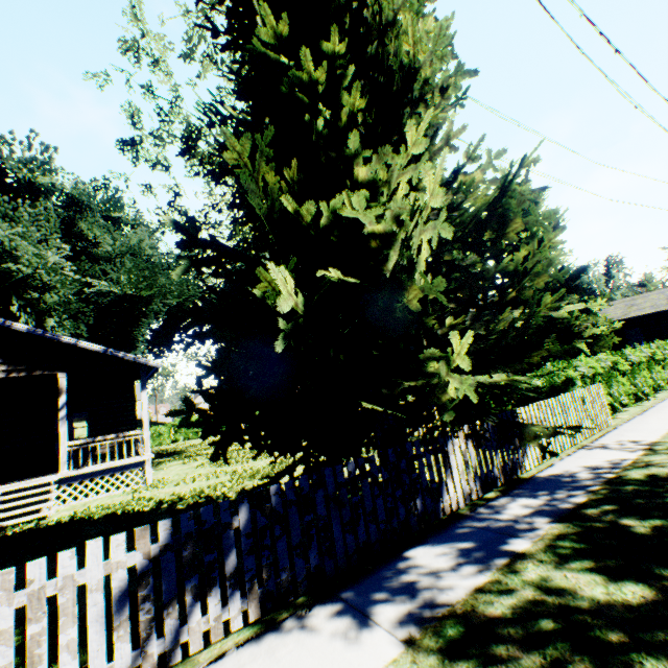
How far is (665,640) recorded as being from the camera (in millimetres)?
2449

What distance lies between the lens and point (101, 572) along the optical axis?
9.62 ft

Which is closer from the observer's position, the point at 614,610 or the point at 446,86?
the point at 614,610

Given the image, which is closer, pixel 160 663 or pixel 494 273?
pixel 160 663

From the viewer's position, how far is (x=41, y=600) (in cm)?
269

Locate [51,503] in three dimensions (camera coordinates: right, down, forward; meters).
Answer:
(-8.47, 5.09, 10.02)

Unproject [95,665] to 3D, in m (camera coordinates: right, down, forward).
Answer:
(-1.98, 2.75, 2.78)

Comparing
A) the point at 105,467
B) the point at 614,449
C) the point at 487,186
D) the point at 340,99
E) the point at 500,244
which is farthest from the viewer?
the point at 105,467

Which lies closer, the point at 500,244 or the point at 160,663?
the point at 160,663

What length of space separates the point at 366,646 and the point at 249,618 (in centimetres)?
135

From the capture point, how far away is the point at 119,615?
2.93 m

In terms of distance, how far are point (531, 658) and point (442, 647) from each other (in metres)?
0.65

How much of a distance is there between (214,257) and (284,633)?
15.3 feet

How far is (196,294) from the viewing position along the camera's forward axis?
43.2 metres

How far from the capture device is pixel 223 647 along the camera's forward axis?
10.2ft

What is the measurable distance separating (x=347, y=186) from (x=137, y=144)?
52.4ft

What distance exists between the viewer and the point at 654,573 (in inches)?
125

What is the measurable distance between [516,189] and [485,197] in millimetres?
585

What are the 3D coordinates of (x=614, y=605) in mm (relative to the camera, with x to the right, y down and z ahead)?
(2396, 2325, 2855)

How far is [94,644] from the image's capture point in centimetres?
280

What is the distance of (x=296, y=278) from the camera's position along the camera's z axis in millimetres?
5117

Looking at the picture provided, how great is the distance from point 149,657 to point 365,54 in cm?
904

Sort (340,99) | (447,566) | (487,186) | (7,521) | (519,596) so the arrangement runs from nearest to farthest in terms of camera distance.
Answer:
(519,596) → (447,566) → (340,99) → (487,186) → (7,521)
